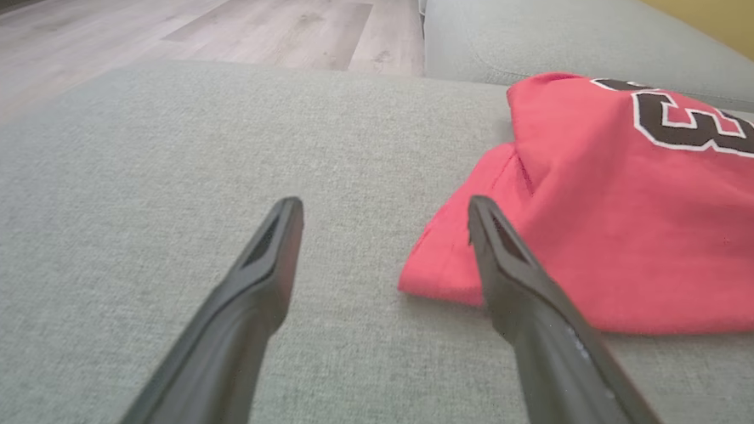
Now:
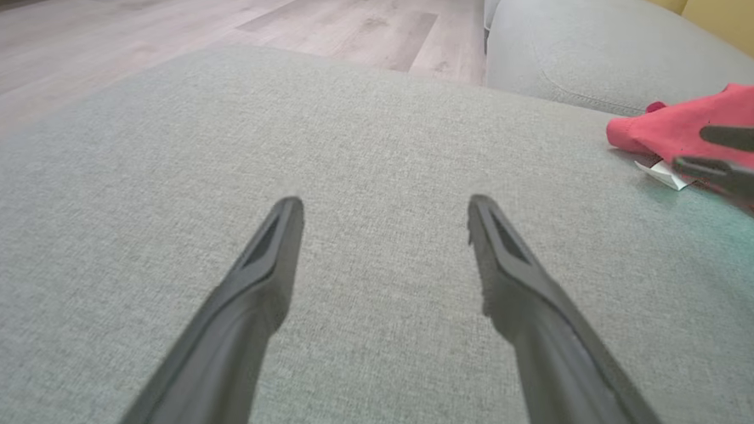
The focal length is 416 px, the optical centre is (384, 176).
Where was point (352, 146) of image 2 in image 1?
[275, 161]
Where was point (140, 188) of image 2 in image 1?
[34, 242]
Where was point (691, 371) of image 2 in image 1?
[641, 356]
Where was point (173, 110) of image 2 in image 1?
[74, 145]
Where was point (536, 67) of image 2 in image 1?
[470, 49]
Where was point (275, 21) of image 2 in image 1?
[205, 27]
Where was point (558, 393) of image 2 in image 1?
on the gripper
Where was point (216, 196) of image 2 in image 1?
[122, 240]
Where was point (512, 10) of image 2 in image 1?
out of view
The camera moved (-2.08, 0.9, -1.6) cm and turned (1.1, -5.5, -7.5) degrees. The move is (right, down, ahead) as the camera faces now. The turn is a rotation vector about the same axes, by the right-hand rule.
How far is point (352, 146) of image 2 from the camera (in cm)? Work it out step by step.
Same point in image 1: (275, 161)
Lens distortion: small
With the camera's turn undone = (275, 161) rotated by (-1.1, 5.5, 7.5) degrees = (319, 158)
Disparity in x = 319 - 352 = -33 px
Pixels from centre = 319 - 384 = -65 px
Depth = (focal length · move right - pixels from centre · move ahead) / disparity = (416 · (-2.08) - (-65) · (-1.6)) / (-33) = (-865.28 - 104) / (-33) = -969.28 / (-33) = 29.4 cm
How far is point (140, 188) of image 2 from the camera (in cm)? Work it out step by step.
Same point in image 1: (34, 242)
Lens distortion: too large to triangulate
Depth ≈ 24.1 cm
